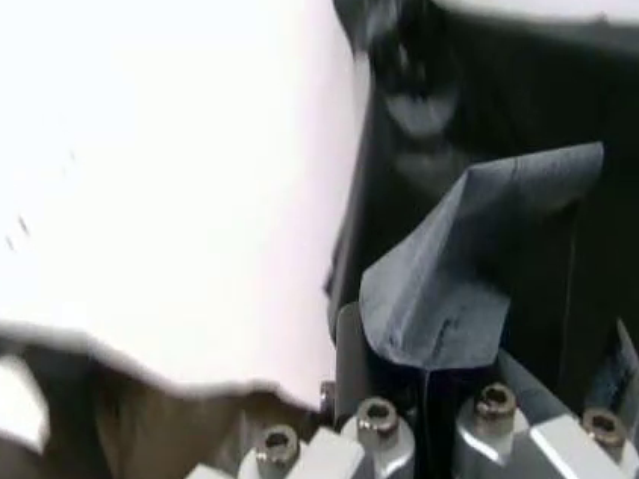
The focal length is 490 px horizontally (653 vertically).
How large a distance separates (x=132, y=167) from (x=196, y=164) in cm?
7.0

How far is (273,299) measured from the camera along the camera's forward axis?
48.2cm

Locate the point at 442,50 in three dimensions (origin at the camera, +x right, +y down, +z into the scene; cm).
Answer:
(8.5, -9.7, 34.1)

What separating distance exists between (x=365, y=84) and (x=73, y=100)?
287mm

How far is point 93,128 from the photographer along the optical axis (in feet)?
1.617

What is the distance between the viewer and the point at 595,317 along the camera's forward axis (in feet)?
1.145

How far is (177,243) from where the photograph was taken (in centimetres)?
50.0

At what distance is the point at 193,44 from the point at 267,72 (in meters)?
0.070

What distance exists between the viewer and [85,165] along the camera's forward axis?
50.8cm

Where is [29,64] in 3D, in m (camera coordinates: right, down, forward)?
(-0.276, -0.124, 0.493)

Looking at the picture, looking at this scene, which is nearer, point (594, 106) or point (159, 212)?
point (594, 106)

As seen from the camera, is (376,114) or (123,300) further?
(123,300)

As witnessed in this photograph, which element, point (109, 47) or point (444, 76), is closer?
point (444, 76)

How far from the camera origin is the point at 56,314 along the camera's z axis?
57.2 centimetres

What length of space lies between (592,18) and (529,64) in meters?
0.062

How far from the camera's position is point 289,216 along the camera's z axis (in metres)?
0.454

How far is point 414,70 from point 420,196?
0.226 feet

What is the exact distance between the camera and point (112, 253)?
0.527m

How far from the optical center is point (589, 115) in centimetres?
31.6

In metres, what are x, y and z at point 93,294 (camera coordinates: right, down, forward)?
(-0.246, 0.046, 0.549)

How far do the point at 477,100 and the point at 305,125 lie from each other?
0.150 m
